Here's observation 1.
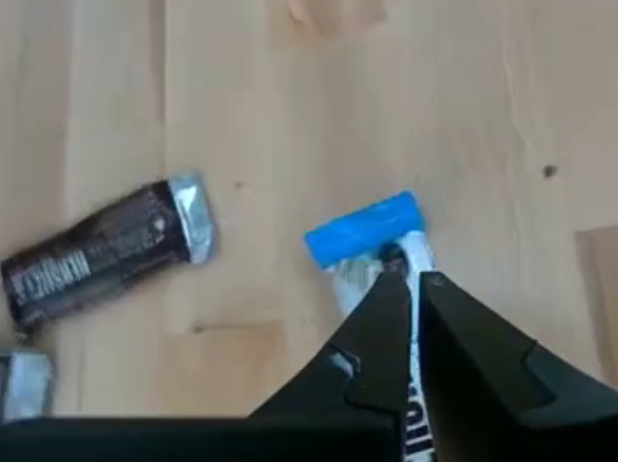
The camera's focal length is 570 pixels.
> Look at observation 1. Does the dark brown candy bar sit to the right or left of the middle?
Left.
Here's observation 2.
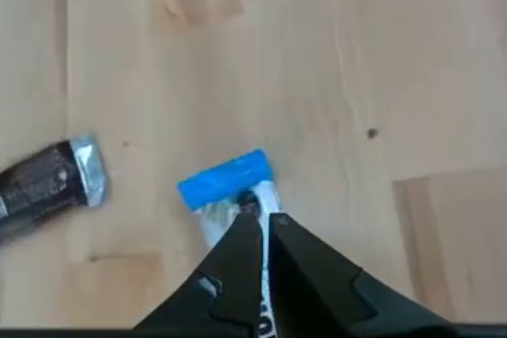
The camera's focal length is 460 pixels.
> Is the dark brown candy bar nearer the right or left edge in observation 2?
Left.
